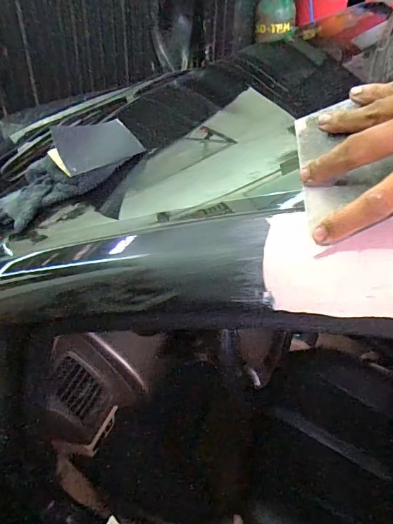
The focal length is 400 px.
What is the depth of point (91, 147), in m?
0.538
